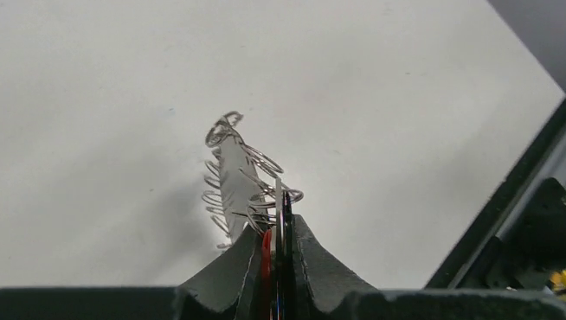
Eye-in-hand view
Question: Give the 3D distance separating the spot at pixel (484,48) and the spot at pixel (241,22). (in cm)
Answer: ~33.8 centimeters

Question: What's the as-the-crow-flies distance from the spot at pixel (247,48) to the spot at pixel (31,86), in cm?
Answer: ~20.6 centimeters

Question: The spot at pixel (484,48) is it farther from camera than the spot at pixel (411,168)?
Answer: yes

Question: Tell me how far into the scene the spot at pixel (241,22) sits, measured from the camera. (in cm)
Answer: ~41.4 centimeters

